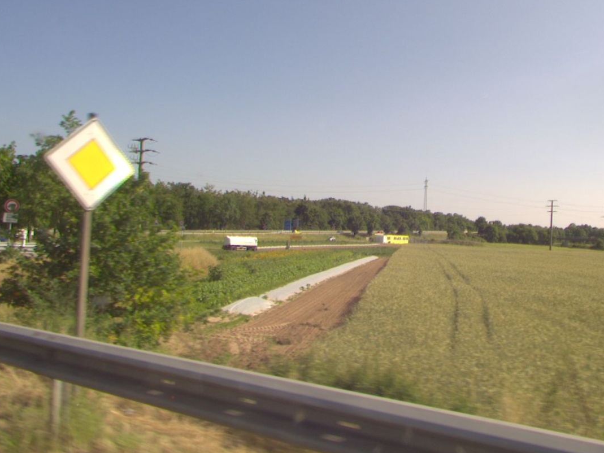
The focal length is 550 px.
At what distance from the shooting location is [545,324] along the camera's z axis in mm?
21492

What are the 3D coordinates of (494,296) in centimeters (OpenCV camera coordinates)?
(1096, 384, 3049)

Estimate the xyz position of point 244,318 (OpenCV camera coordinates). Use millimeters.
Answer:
(-2753, 4392, 28360)

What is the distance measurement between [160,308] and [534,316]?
56.3ft

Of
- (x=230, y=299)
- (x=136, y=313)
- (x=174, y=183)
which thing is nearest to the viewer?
(x=174, y=183)

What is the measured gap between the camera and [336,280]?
49.9 meters

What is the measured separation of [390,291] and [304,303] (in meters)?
6.24

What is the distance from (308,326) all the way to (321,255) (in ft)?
164

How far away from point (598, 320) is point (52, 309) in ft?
71.8

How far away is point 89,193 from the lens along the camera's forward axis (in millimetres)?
5321

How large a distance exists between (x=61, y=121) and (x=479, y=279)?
37.0m

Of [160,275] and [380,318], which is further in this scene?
[380,318]

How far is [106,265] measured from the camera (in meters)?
12.2

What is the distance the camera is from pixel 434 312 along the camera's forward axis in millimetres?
25290

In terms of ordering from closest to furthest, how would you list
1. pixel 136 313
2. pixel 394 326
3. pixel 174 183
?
1. pixel 174 183
2. pixel 136 313
3. pixel 394 326

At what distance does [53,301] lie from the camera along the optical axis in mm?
13122

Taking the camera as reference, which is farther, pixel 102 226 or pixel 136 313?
pixel 136 313

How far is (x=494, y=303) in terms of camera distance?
28198mm

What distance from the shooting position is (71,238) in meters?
12.1

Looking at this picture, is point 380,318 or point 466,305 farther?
point 466,305

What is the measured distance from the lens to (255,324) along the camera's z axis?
26.8m

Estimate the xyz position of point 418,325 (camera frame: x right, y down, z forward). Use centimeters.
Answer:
(469, 382, 2195)

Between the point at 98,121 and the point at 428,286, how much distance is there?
31.5m
